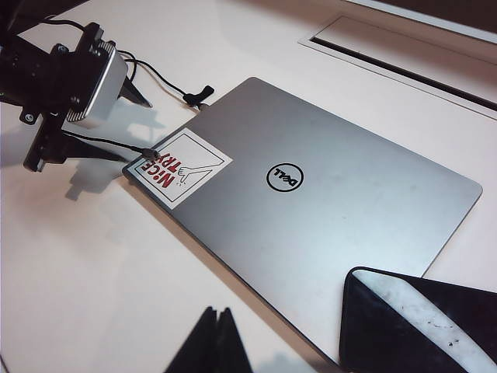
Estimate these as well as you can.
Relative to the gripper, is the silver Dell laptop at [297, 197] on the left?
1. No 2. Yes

1

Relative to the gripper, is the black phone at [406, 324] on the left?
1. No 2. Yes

1

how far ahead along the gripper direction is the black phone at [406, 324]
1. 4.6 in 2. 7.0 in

1

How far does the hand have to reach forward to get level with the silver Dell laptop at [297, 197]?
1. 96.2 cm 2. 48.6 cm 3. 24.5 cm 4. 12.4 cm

3

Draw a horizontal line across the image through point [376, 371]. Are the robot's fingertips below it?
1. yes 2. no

2

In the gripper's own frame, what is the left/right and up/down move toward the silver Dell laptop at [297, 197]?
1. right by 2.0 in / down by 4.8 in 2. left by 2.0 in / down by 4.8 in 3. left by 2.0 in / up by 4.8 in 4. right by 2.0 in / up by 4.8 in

1

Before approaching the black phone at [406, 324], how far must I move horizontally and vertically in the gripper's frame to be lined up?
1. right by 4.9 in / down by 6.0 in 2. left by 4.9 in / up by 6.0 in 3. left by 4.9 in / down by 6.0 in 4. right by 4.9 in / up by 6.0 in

1

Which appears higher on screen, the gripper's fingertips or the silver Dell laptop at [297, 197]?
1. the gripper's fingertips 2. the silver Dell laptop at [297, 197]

2

